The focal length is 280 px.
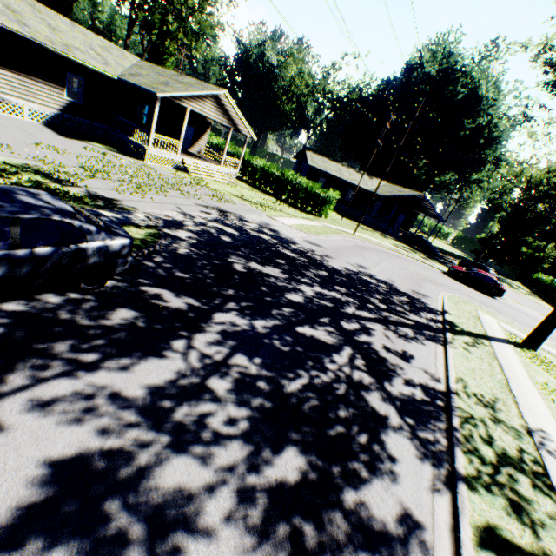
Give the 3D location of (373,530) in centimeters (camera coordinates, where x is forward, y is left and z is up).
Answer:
(386, -132, -351)

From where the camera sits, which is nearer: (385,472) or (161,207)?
(385,472)

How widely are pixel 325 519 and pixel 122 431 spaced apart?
2.98m

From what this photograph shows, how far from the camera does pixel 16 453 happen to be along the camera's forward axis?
3.13 m

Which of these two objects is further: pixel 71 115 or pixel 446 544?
pixel 71 115

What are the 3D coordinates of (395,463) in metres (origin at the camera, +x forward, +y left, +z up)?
(5.01, -2.12, -3.34)

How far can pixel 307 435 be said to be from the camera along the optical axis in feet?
15.8

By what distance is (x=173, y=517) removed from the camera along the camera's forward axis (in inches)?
124

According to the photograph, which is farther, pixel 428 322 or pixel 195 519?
pixel 428 322

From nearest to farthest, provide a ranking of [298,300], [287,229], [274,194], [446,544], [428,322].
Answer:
[446,544] < [298,300] < [428,322] < [287,229] < [274,194]

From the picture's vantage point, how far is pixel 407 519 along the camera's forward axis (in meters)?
4.19

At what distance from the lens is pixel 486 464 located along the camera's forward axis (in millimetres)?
5715

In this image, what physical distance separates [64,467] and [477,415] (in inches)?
342

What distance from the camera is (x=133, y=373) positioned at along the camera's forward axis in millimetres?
4578

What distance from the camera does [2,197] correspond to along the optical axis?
467cm

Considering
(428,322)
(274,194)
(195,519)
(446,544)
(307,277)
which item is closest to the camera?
(195,519)

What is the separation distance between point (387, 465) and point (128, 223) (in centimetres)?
980

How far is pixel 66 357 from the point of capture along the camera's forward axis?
14.4 feet

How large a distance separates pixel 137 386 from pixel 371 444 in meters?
4.27

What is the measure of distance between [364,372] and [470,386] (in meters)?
3.95

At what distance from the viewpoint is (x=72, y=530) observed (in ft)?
9.10

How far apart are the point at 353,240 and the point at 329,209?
235 inches

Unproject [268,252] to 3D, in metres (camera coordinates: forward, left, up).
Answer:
(12.60, 0.45, 1.16)
